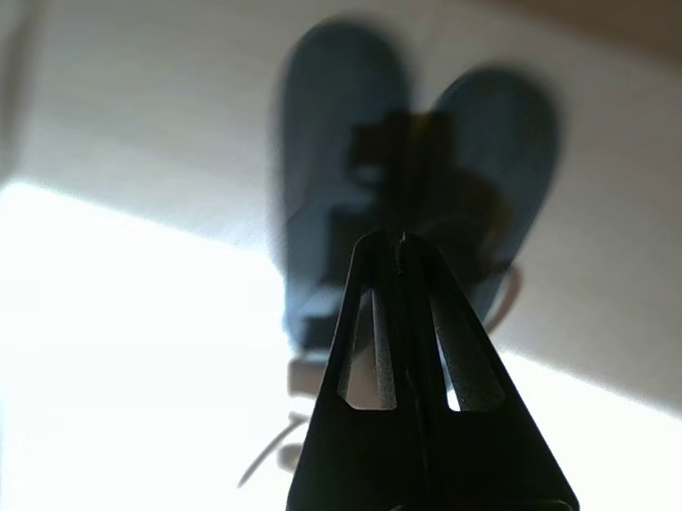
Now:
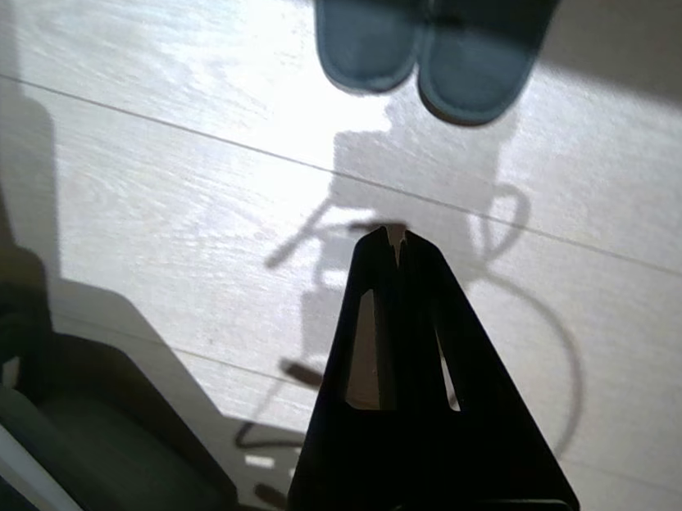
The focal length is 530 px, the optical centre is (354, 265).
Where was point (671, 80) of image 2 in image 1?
[609, 358]
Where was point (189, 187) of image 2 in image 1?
[160, 419]
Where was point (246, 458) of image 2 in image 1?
out of view
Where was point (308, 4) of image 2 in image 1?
[286, 270]
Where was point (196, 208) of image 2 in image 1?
[164, 439]
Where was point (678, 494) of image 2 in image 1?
out of view
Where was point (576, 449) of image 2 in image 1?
out of view
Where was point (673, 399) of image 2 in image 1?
out of view
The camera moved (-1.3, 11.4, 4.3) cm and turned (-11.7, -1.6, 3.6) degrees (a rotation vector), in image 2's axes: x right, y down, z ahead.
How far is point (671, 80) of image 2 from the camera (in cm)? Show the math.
In image 1: (609, 358)
Lens distortion: small
Corrected for the turn = (609, 358) rotated by (11.7, 1.6, -3.6) degrees = (626, 233)
Disparity in y = 233 − 80 = 153 px
Pixels from centre = 233 − 265 = -32 px
Depth = (focal length × move down − pixels from centre × move ahead) / disparity = (530 × 11.4 − (-32) × 4.3) / 153 = (6042 − (-137.6)) / 153 = 6179.6 / 153 = 40.4 cm
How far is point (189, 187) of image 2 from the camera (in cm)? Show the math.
In image 1: (160, 419)
Lens distortion: small
Corrected for the turn = (160, 419) rotated by (11.7, 1.6, -3.6) degrees = (190, 317)
Disparity in y = 317 − 187 = 130 px
Pixels from centre = 317 − 265 = 52 px
Depth = (focal length × move down − pixels from centre × move ahead) / disparity = (530 × 11.4 − 52 × 4.3) / 130 = (6042 − 223.6) / 130 = 5818.4 / 130 = 44.8 cm
